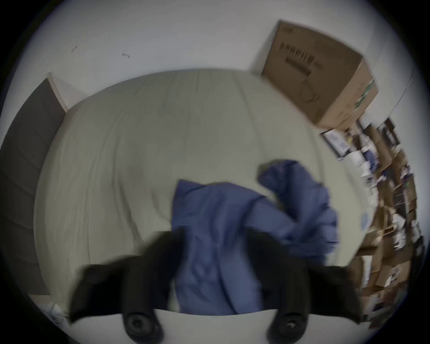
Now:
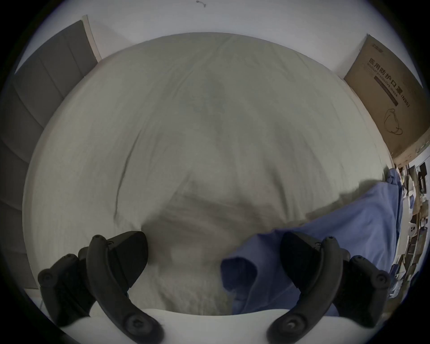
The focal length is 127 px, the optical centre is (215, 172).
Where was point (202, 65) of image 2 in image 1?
[117, 123]
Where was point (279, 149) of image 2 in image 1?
[134, 157]
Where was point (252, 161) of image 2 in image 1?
[124, 164]
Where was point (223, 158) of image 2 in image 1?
[117, 166]
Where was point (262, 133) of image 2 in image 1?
[129, 153]
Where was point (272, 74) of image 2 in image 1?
[148, 113]
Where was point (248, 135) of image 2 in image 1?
[125, 156]
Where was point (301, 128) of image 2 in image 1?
[147, 143]
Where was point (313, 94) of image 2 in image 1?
[173, 113]
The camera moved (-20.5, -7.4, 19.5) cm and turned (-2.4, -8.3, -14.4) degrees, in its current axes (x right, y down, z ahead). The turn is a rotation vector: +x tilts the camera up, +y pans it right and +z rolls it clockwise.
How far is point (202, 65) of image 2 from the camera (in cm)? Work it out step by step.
Match in image 1: (117, 123)
Lens distortion: too large to triangulate
Estimated depth ≈ 16.1 cm
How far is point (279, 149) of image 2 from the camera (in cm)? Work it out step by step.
Match in image 1: (134, 157)
Lens distortion: too large to triangulate
Estimated depth ≈ 10.6 cm
